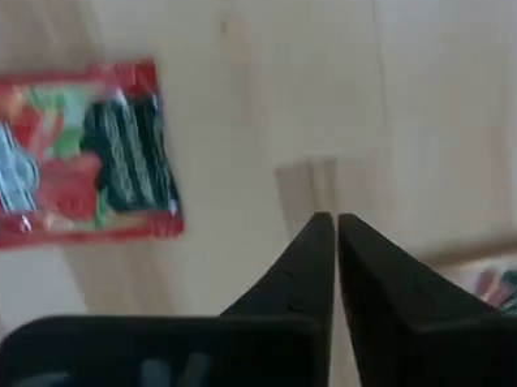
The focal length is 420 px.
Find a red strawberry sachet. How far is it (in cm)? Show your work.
Location: (60, 130)
Edge pixels: (50, 73), (69, 241)
Size in pixels = sqrt((69 - 50)^2 + (241 - 73)^2) = 169 px
True size ≈ 6.5 cm
Distance from the camera = focal length * true size / size in pixels = 420 * 6.5 / 169 = 16.2 cm
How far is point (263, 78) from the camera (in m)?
0.146
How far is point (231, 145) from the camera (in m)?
0.154
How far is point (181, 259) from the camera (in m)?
0.170
